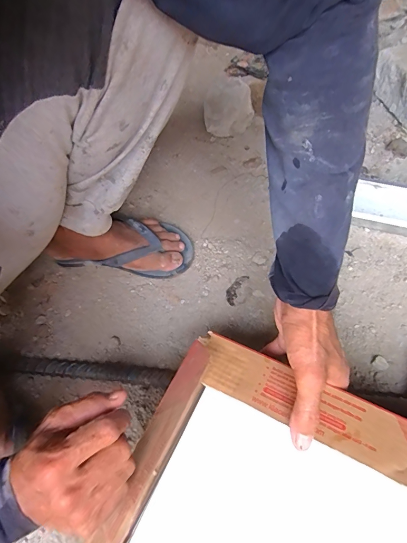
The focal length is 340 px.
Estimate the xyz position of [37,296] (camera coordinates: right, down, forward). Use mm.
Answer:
(-278, 41, 573)

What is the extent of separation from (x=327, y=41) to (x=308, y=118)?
49mm

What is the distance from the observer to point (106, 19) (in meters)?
0.22

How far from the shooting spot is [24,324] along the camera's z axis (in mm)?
547

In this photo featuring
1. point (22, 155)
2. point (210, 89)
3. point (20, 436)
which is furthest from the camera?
point (210, 89)

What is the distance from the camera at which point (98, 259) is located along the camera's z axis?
54.9 cm

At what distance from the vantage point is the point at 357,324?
0.50 m

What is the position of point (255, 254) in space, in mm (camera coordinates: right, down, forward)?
(88, -28, 578)

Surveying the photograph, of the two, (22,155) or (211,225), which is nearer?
(22,155)

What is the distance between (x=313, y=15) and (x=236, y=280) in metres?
0.38

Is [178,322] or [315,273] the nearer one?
[315,273]

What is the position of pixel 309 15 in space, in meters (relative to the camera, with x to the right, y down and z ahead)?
(0.071, -0.172, 0.230)

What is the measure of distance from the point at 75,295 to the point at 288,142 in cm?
43.0

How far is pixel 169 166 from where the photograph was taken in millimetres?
707

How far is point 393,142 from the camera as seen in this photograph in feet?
2.25

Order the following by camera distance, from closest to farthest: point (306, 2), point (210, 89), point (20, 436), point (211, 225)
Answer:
point (306, 2) → point (20, 436) → point (211, 225) → point (210, 89)

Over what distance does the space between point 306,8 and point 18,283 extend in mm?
560

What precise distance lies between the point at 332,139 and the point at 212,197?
0.41 metres

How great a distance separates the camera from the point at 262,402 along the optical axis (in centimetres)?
33.0

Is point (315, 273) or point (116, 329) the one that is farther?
point (116, 329)

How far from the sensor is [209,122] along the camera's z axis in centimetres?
70.7

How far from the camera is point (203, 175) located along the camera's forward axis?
2.253 feet

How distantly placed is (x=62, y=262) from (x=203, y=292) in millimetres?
254
